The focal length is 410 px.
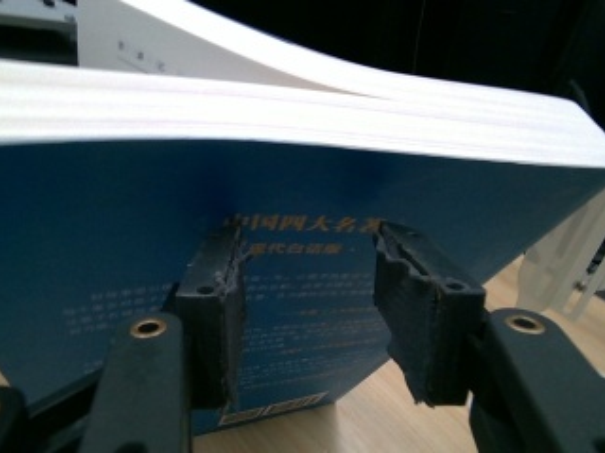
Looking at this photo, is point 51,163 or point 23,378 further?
point 23,378

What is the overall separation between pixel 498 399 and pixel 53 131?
95mm

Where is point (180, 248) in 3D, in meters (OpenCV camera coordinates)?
(-0.035, 0.006, 0.115)

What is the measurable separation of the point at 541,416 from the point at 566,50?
1.666 metres

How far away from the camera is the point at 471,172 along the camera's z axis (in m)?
0.128

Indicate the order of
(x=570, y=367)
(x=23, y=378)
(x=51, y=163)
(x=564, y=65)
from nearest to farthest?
(x=570, y=367)
(x=51, y=163)
(x=23, y=378)
(x=564, y=65)

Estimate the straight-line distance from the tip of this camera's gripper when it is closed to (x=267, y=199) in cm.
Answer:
2.5

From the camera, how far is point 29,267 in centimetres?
10.1

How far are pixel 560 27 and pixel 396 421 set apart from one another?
1.539 metres

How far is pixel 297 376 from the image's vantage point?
22.9 centimetres

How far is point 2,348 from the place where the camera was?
0.412 feet

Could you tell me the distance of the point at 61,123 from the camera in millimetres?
81

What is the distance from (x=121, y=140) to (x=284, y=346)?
13.5 centimetres

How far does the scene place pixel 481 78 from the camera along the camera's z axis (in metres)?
1.486

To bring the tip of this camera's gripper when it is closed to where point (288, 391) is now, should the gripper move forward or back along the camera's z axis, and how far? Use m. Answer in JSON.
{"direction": "forward", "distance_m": 0.133}

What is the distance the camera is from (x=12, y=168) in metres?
0.079

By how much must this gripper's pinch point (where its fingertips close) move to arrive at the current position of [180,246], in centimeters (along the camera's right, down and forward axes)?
(-3.6, -0.1, 0.1)

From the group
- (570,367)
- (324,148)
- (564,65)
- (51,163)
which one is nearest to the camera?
(570,367)

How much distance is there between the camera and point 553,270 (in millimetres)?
374

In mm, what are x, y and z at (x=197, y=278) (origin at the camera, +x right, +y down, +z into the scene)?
(-19, 9, 73)

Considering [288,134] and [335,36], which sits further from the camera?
[335,36]

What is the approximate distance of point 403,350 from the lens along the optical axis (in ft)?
0.287

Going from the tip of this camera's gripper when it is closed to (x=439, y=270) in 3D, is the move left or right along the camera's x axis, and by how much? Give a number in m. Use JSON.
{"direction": "right", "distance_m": 0.025}

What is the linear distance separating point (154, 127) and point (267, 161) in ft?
0.091

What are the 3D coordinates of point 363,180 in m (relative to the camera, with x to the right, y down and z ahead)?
(0.017, -0.013, 0.117)

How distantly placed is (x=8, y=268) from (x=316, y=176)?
0.083 m
